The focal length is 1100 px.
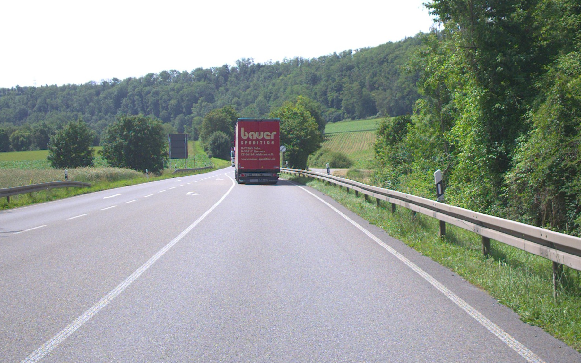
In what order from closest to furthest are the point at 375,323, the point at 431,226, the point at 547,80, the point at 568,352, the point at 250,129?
the point at 568,352, the point at 375,323, the point at 431,226, the point at 547,80, the point at 250,129

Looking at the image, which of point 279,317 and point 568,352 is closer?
point 568,352

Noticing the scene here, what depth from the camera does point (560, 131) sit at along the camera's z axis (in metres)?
27.0

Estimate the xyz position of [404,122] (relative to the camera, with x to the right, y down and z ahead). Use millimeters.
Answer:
(6366, -3284, 61269)

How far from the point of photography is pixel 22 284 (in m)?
13.4

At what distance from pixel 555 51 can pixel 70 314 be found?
74.8 feet

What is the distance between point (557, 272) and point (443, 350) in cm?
334

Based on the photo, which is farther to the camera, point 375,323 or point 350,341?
point 375,323

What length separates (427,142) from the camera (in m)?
50.0

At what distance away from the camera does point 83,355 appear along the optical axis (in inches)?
337

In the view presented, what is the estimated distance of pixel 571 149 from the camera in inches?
1027

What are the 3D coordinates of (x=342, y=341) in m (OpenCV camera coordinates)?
(0.44, 1.34, 9.28)

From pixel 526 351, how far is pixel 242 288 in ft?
15.9

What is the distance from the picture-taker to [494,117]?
30617 millimetres

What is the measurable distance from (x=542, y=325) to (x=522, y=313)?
2.62 feet

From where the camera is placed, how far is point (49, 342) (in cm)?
916

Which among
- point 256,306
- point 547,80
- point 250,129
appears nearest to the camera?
point 256,306

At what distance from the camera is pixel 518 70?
100.0ft

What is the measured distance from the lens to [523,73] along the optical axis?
2979 cm

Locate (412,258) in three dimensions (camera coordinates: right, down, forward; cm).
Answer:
(188, 119, 1700)

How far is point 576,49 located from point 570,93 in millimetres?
2889

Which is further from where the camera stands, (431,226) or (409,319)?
(431,226)

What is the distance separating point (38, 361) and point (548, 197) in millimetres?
19930
